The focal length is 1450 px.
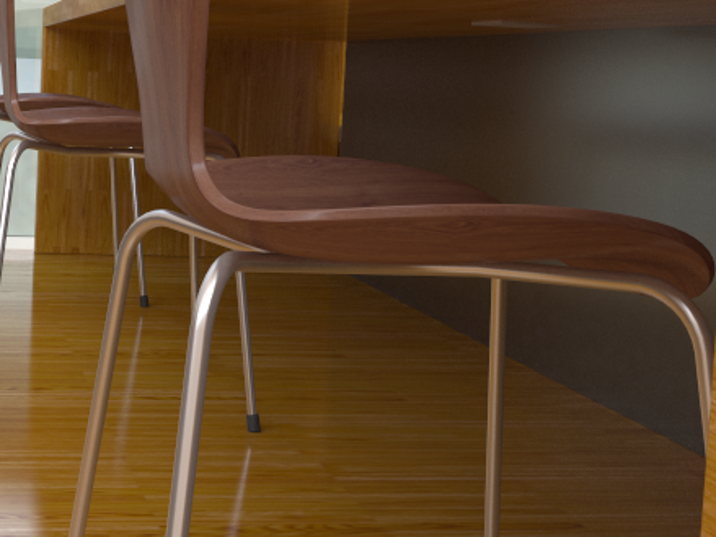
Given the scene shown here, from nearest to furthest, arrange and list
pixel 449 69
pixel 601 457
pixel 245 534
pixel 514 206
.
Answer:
pixel 514 206 < pixel 245 534 < pixel 601 457 < pixel 449 69

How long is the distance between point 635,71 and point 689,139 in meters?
0.19

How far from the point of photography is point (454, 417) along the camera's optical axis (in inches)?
81.7

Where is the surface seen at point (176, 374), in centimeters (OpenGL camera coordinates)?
(-28, -16, -222)

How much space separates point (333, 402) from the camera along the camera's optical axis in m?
2.11

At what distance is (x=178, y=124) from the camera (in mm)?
838

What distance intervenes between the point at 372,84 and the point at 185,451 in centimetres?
261

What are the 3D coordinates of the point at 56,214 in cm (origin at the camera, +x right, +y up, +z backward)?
(-74, 13, -351)

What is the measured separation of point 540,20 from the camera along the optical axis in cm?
201

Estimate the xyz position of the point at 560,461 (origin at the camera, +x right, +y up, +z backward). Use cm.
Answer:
(25, -24, -188)

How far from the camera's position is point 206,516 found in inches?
60.3

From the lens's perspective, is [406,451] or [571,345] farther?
[571,345]

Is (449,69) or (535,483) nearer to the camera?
(535,483)

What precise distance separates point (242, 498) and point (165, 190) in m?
0.73

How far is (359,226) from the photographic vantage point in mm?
760

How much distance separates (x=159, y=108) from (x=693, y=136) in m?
1.23

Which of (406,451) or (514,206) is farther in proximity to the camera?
(406,451)

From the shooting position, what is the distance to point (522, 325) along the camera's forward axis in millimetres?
2504

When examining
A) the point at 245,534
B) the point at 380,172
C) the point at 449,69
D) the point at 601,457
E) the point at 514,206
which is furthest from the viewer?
the point at 449,69

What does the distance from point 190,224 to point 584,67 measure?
140cm

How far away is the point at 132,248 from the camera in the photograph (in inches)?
41.3

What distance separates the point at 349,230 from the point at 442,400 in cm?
143

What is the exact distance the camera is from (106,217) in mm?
3546
